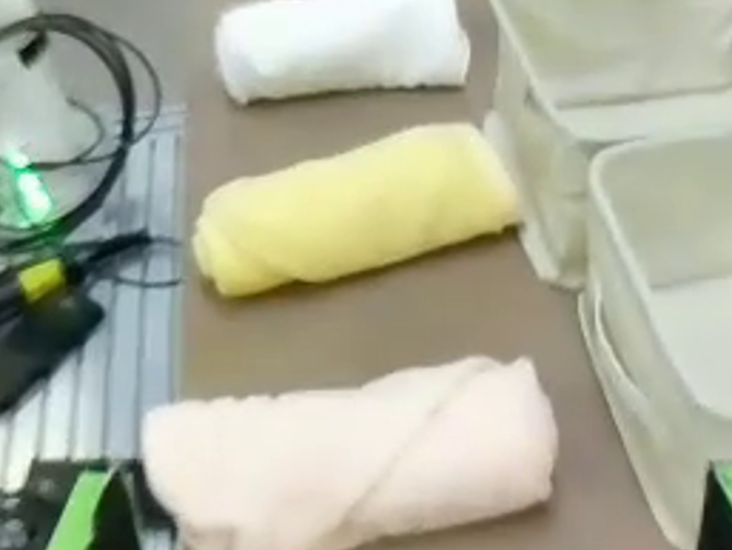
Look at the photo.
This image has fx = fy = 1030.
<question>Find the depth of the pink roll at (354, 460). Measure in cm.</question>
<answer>It's roughly 56.1 centimeters from the lens.</answer>
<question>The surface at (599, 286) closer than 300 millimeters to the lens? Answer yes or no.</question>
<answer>no</answer>
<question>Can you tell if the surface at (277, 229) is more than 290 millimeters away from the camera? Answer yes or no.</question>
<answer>yes</answer>
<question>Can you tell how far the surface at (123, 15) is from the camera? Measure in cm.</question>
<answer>The camera is 284.1 centimeters from the surface at (123, 15).</answer>
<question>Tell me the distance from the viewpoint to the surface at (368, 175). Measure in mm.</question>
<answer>Looks like 729 millimeters.</answer>
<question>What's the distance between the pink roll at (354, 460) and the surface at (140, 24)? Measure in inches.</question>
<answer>Best guess: 96.6 inches.</answer>
